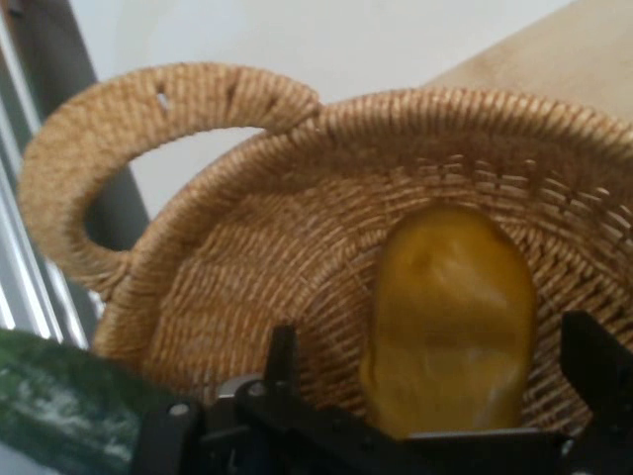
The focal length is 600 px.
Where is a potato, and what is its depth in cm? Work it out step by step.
Position in the image: (449, 318)
Edges: (373, 312), (534, 341)
Size in pixels = √((534 - 373)² + (341 - 312)²) = 164 px
True size ≈ 5.4 cm
Distance = focal length · true size / size in pixels = 600 · 5.4 / 164 = 19.8 cm
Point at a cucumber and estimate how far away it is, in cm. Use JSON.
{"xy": [59, 410], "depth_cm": 18.9}
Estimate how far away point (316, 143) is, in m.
0.187
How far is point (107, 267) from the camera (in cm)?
20.6
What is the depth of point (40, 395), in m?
0.189
